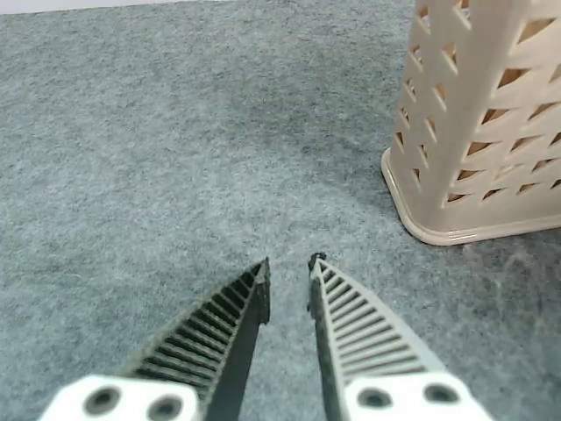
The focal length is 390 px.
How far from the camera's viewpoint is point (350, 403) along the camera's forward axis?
0.07 m

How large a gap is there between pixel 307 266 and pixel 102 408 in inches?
5.34

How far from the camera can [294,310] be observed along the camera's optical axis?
0.603ft

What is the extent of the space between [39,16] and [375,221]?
0.39m

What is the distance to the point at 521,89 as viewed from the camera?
12.7 cm

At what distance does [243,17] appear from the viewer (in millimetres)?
355

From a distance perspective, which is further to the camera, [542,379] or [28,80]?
[28,80]

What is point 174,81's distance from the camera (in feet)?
1.00

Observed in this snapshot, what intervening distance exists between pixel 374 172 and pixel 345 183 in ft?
0.06

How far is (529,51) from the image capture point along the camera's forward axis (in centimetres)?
11.6

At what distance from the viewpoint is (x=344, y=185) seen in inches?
8.96

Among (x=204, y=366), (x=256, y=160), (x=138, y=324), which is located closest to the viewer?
(x=204, y=366)

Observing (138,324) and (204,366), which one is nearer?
(204,366)

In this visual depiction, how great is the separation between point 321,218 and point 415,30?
0.10m

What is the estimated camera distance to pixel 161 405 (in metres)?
0.07

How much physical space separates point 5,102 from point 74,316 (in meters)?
0.21

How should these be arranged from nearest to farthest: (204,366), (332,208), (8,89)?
(204,366), (332,208), (8,89)

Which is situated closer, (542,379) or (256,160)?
(542,379)

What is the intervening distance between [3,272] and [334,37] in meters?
0.28

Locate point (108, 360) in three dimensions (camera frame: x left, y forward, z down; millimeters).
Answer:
(76, 176, 67)

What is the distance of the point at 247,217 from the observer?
0.719 ft

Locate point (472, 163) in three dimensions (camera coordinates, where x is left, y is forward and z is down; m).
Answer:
(-0.075, 0.155, -0.018)

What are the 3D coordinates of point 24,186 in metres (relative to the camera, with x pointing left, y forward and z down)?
(0.159, 0.246, -0.014)
